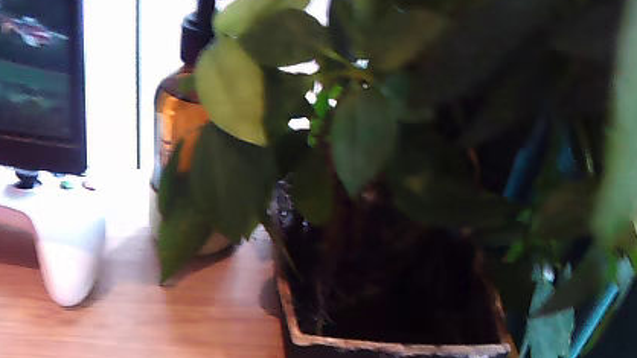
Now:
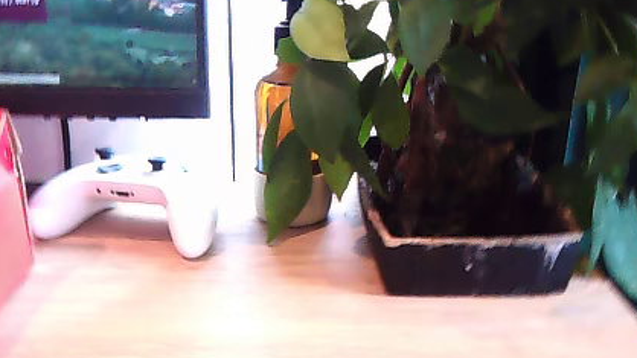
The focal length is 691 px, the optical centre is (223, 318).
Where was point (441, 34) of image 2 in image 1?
[381, 146]
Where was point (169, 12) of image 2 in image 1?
[31, 41]
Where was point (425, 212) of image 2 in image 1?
[342, 272]
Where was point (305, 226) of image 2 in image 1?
[206, 255]
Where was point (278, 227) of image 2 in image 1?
[174, 264]
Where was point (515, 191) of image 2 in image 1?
[444, 251]
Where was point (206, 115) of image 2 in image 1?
[82, 170]
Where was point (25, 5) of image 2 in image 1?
out of view
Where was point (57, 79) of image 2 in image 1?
out of view
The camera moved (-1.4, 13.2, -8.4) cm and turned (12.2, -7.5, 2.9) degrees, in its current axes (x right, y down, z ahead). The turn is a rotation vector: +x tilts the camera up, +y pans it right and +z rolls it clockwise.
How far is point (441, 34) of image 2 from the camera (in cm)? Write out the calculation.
In image 1: (381, 146)
Lens distortion: small
Without the rotation = (381, 146) rotated by (-12.2, 7.5, -2.9) degrees = (468, 283)
Parallax in y = 283 - 34 = 249 px
Pixels from centre = 283 - 318 = -35 px
Depth = (focal length · move down - pixels from centre · move ahead) / parallax = (691 · 13.2 - (-35) · (-8.4)) / 249 = (9121.2 - 294) / 249 = 8827.2 / 249 = 35.5 cm
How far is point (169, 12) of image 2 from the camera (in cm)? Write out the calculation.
In image 1: (31, 41)
Lens distortion: small
Without the rotation = (31, 41) rotated by (-12.2, 7.5, -2.9) degrees = (125, 213)
Parallax in y = 213 - 12 = 201 px
Pixels from centre = 213 - 318 = -105 px
Depth = (focal length · move down - pixels from centre · move ahead) / parallax = (691 · 13.2 - (-105) · (-8.4)) / 201 = (9121.2 - 882) / 201 = 8239.2 / 201 = 41.0 cm
